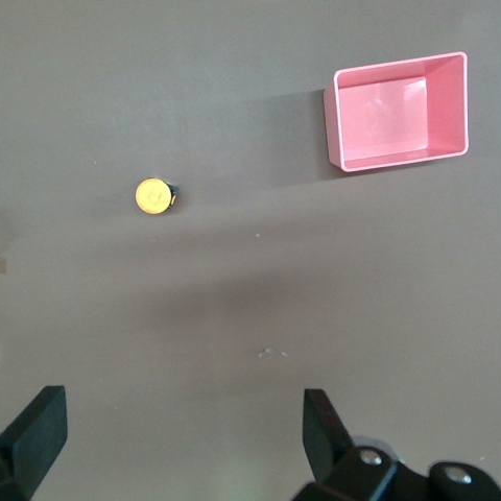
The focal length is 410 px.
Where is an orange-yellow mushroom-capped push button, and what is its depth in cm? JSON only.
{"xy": [156, 195], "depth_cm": 44.7}
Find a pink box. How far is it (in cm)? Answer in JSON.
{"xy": [399, 112], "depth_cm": 50.5}
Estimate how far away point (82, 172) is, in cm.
51.7
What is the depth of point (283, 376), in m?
0.58
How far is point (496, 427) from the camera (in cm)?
60.5
